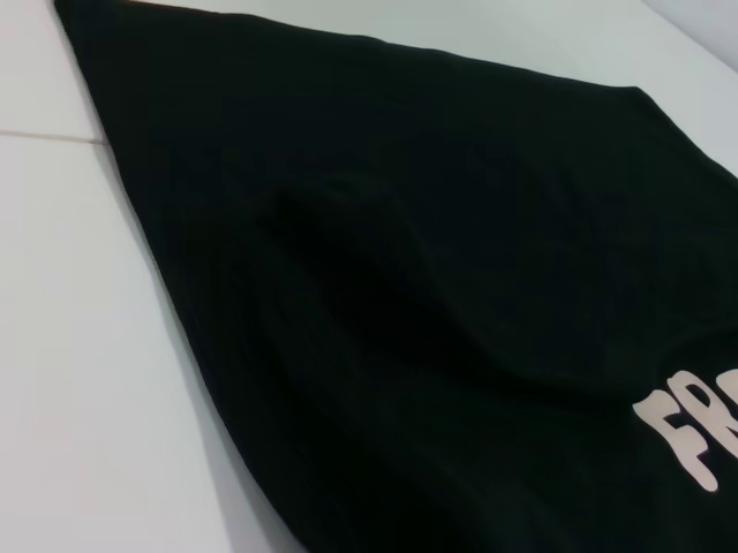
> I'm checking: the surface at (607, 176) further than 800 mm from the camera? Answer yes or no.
No
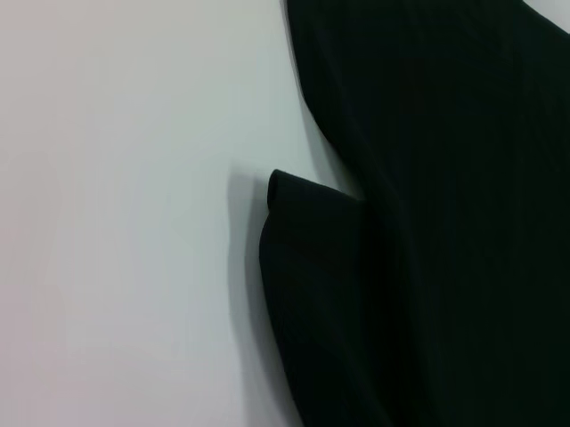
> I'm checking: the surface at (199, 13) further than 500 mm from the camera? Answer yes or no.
No
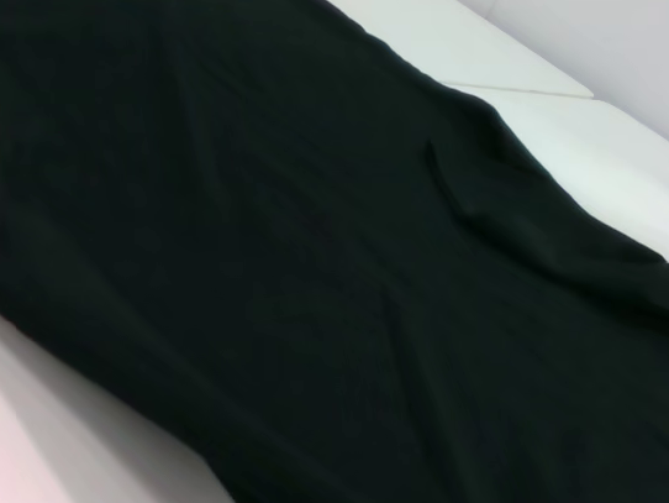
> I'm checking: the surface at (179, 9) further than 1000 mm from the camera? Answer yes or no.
No
